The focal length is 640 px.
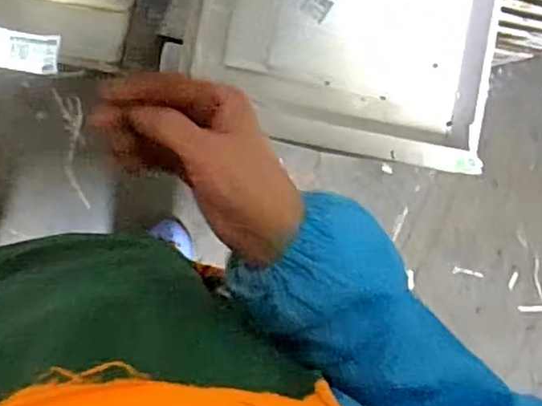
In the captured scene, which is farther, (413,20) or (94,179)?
(94,179)

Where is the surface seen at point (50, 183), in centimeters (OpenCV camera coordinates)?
(-44.8, -4.1, 127.3)

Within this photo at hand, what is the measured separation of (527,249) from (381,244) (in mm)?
1351

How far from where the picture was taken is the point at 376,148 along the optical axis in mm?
560

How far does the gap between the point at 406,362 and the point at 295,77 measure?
0.945 ft

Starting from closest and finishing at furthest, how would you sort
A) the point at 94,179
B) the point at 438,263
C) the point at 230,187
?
the point at 230,187 → the point at 94,179 → the point at 438,263

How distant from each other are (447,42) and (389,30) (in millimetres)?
67

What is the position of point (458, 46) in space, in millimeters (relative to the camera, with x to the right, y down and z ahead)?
(179, -152, 624)

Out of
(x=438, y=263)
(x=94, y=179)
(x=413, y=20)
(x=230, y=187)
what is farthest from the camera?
(x=438, y=263)

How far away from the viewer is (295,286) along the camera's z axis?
370 mm

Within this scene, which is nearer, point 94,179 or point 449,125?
point 449,125

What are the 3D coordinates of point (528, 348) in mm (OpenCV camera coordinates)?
(628, 352, 1677)

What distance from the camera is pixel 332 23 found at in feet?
1.90

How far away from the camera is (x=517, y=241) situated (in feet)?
5.31

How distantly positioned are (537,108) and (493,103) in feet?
0.39

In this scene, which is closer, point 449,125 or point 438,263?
point 449,125

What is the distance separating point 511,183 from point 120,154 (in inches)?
54.48

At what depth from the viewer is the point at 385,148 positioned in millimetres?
558

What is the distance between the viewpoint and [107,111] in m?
0.38

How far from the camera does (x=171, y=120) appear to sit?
36.4 centimetres

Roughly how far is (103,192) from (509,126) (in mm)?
973

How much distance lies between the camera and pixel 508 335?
1.64m

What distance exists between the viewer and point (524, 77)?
61.96 inches
